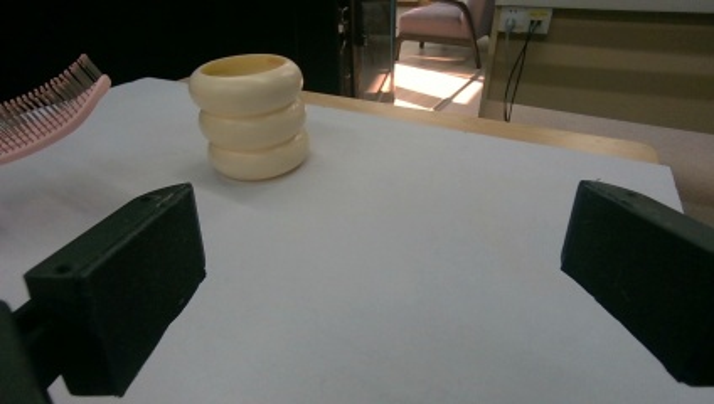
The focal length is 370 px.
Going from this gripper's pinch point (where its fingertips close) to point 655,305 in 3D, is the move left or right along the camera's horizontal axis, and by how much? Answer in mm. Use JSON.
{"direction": "right", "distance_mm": 47}

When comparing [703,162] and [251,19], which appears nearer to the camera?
[251,19]

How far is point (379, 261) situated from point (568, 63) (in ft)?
4.529

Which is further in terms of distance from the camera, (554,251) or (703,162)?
(703,162)

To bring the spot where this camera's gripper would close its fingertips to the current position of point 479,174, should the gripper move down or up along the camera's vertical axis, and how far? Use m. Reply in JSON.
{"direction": "up", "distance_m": 0.033}

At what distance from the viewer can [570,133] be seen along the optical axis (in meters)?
0.466

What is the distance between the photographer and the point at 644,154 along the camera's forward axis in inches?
16.33

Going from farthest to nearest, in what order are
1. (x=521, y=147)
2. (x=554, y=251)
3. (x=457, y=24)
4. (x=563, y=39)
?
1. (x=457, y=24)
2. (x=563, y=39)
3. (x=521, y=147)
4. (x=554, y=251)

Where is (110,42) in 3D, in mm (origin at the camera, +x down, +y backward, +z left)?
(-491, -1121, 760)

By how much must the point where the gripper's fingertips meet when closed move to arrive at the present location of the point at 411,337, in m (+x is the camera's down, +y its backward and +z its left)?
(0.070, -0.095, -0.022)

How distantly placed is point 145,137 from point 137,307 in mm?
460

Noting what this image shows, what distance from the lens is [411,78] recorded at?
9.857 feet

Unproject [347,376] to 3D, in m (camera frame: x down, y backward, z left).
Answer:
(0.091, -0.190, 0.005)

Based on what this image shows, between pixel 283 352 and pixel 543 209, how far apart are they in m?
0.231

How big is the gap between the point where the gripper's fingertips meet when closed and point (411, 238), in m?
0.171

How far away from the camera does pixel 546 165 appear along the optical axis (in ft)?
1.186

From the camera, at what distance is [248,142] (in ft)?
1.076

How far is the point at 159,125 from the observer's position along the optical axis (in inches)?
19.03

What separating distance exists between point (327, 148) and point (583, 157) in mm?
267

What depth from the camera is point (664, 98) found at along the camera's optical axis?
1180 millimetres

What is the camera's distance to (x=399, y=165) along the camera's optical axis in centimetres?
37.4

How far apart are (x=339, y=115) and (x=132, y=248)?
0.445 meters

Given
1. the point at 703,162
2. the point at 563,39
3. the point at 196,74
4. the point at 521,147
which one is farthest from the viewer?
the point at 703,162

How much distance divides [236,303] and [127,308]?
0.179 meters

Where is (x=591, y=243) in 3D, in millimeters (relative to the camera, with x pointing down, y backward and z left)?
(9, -82, -53)

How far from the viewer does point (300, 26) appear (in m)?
1.449

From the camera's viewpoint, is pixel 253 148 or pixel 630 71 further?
pixel 630 71
